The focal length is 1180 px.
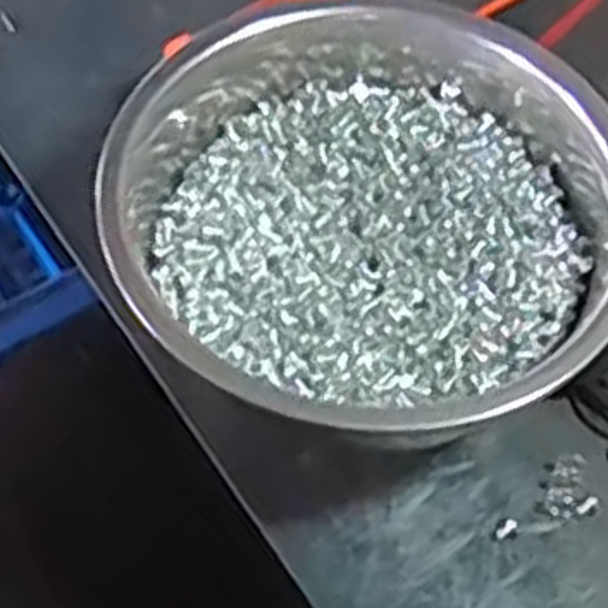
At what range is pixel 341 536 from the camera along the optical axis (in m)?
0.413

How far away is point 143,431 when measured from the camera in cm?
51.5

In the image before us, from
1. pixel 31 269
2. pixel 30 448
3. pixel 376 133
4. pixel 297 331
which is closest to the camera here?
pixel 297 331

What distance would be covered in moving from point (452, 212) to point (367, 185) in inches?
1.36

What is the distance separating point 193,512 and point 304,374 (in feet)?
0.403

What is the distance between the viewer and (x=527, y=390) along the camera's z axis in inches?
14.50

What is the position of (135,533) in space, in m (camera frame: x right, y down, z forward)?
(-0.072, 0.098, 0.500)

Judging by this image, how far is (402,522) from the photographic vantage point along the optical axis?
419 millimetres

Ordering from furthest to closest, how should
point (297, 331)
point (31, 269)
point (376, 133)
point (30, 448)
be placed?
1. point (31, 269)
2. point (30, 448)
3. point (376, 133)
4. point (297, 331)

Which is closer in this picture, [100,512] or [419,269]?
[419,269]

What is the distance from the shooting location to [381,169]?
1.514 ft

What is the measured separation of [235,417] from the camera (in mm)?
439

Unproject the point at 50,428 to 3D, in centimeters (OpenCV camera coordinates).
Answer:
(-11.4, 5.6, 52.9)

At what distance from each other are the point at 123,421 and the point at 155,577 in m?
0.072

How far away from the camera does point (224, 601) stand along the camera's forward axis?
18.67 inches

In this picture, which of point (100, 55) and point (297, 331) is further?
point (100, 55)

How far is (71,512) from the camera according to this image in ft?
1.672

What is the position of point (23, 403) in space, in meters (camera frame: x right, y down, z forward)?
(-0.128, 0.046, 0.539)

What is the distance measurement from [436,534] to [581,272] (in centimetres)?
10.8

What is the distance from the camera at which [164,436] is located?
513mm

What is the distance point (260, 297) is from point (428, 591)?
121 mm

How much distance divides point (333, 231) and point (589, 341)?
12.0 centimetres

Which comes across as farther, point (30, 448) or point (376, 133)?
point (30, 448)
